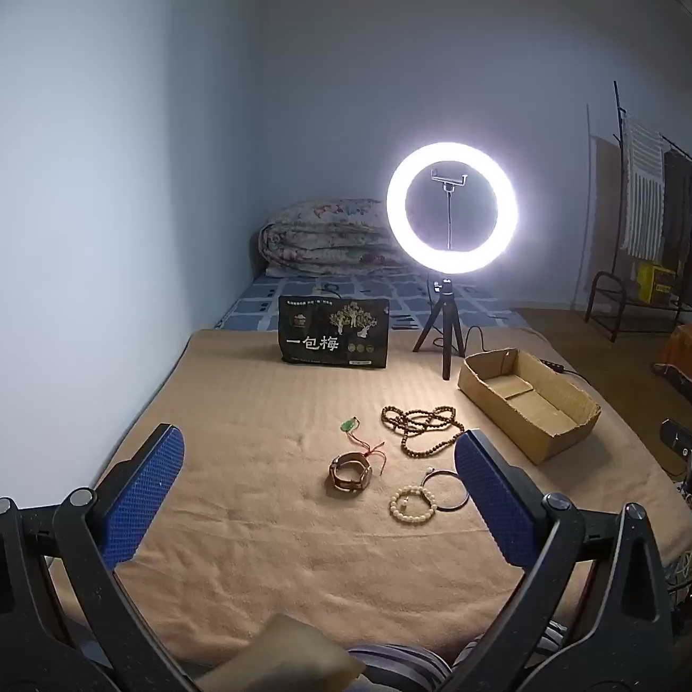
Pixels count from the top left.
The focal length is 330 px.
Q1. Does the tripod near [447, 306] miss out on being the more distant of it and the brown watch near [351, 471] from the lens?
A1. no

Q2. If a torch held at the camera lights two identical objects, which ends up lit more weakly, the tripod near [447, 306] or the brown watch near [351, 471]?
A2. the tripod

